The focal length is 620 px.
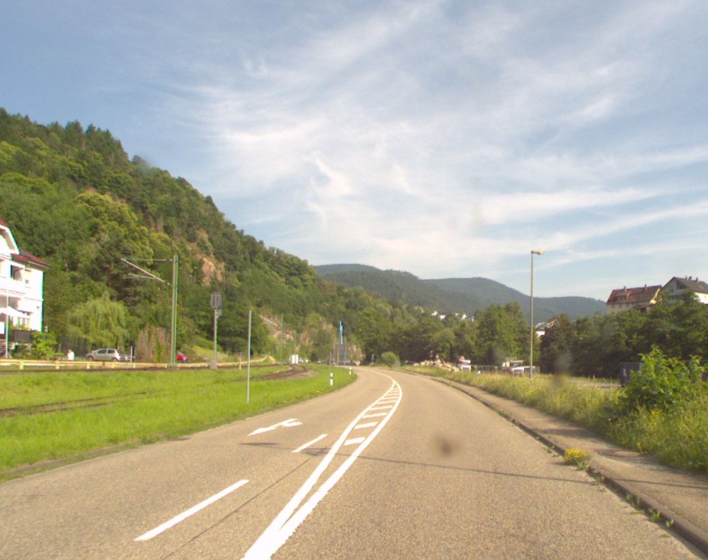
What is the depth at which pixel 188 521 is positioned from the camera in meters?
6.34

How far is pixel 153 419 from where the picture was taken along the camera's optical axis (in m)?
17.4

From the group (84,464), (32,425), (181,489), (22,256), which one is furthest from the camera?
(22,256)

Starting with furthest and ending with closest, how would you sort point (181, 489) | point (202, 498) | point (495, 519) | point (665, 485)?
point (181, 489)
point (202, 498)
point (665, 485)
point (495, 519)

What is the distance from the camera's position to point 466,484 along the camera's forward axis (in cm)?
769

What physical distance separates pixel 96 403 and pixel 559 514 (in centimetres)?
1886

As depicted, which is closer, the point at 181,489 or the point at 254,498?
the point at 254,498

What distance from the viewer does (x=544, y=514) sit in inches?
235

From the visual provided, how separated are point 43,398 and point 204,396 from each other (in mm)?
5620

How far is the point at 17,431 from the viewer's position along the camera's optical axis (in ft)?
45.5

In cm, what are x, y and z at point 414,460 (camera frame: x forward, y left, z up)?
(991, -104, -295)

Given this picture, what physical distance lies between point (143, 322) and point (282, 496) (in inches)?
2925

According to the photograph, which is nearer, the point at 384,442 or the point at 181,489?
the point at 181,489

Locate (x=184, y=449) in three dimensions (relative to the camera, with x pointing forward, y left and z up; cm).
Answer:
(1248, 326, -334)

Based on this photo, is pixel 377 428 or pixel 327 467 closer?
pixel 327 467

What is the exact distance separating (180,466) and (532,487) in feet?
18.6

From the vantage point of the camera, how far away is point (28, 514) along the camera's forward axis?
7106mm

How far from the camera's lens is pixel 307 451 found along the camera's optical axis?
11.3 metres

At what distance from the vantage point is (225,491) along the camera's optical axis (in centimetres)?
784

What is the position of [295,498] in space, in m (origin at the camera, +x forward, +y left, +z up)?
(7.16, 0.65, -2.54)

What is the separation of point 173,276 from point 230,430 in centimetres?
2850

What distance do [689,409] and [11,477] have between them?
1096 centimetres

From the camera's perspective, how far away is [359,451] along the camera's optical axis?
11.3 m
